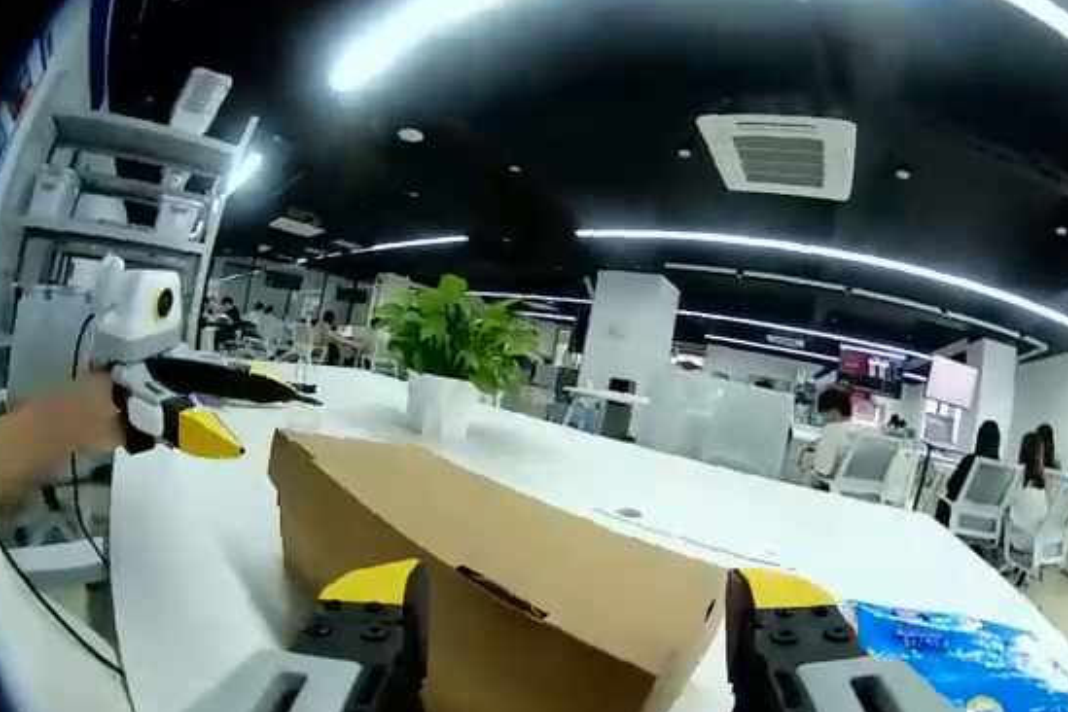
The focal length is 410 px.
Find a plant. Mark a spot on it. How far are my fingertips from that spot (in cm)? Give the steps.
Where the fingertips would meet: at (598, 556), depth ≈ 12.8 cm
Plant: at (450, 333), depth ≈ 76.7 cm
Ahead = object depth - fingertip depth = 76.7 - 12.8 = 63.9 cm
Right of the fingertips ≈ -23.3 cm
Down from the fingertips ≈ -16.3 cm
Distance = √(ahead² + right² + down²) = √(63.9² + (-23.3)² + (-16.3)²) = 69.9 cm
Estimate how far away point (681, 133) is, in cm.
229.3
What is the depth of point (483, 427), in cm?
102.3
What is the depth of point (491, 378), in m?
0.81
